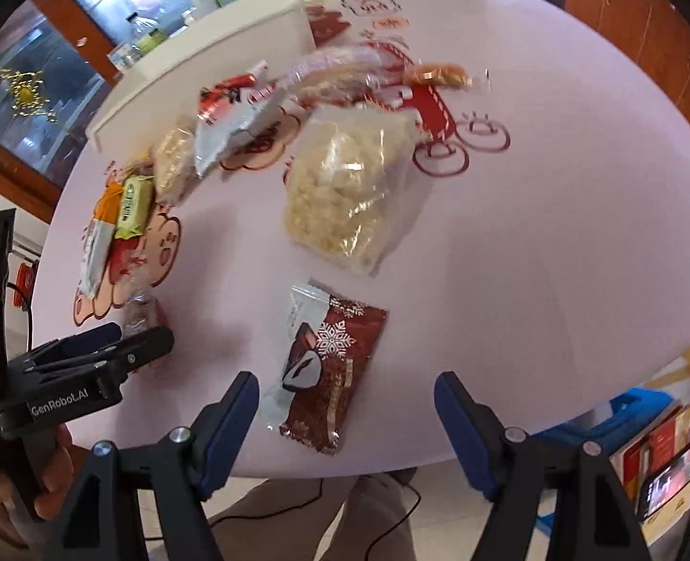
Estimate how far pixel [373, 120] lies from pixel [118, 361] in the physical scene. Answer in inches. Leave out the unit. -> 7.3
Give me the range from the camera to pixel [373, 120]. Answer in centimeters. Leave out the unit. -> 13.8
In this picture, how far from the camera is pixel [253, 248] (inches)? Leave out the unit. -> 7.5
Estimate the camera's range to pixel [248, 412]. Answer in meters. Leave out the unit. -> 0.097
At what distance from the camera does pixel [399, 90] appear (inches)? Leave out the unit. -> 8.5
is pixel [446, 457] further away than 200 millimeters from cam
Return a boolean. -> False
